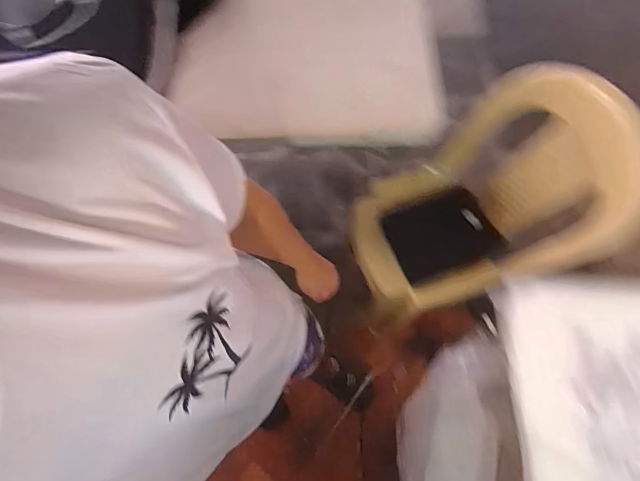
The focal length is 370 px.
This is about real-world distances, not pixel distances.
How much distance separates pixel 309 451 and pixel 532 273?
940 mm

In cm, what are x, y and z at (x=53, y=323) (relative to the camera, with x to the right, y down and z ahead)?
(-11.7, 3.6, 16.2)

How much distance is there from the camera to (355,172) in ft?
5.20

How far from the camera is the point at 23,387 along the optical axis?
0.16 meters

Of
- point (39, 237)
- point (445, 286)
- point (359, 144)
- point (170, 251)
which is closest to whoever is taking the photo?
point (39, 237)

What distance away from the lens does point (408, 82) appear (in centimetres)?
104.5

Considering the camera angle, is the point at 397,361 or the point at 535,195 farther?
the point at 397,361

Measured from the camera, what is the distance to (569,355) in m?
0.73

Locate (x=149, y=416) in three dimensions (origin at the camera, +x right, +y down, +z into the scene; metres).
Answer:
(-0.100, 0.103, 0.217)

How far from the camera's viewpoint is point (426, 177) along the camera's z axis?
110.6 centimetres

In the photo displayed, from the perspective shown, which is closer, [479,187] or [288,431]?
[479,187]

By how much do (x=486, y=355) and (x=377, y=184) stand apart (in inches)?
21.72

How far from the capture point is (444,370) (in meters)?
0.88

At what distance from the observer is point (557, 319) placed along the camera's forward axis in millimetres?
764

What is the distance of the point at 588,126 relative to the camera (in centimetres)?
79.6

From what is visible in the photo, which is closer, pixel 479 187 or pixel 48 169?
pixel 48 169

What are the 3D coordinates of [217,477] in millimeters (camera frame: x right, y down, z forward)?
(-347, 804, 1257)

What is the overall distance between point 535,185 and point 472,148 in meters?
0.21

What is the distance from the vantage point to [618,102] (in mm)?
744

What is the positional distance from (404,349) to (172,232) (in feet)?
4.07

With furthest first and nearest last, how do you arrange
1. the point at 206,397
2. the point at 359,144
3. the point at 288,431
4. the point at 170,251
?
the point at 288,431, the point at 359,144, the point at 206,397, the point at 170,251

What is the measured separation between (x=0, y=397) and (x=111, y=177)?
104mm

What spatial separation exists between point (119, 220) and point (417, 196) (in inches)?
39.59
